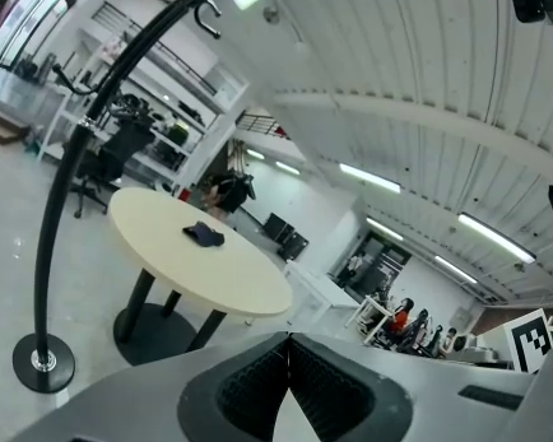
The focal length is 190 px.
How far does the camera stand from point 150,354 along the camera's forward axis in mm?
823

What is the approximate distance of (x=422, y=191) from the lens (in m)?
2.933

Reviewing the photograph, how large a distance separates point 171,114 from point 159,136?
0.639m

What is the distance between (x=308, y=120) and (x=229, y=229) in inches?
124.42

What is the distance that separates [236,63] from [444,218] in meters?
4.578

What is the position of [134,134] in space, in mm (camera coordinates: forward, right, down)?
(1758, -1521, -954)

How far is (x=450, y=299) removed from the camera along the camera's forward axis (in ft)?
13.923

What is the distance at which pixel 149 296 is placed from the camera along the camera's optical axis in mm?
1242

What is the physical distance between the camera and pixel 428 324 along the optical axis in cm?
269.7

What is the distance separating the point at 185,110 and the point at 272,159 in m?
4.463

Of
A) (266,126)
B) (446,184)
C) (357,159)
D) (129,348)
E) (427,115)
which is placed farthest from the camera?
(266,126)

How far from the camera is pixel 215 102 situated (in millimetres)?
2566

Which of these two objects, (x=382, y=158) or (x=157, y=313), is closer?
(x=157, y=313)

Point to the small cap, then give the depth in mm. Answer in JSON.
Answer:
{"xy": [204, 233], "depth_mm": 816}

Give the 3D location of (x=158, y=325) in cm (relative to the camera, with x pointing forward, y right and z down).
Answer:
(104.7, -77.8, 66.4)

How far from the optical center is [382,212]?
518.5cm

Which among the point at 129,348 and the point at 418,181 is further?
the point at 418,181

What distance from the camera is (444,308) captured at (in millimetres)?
4258
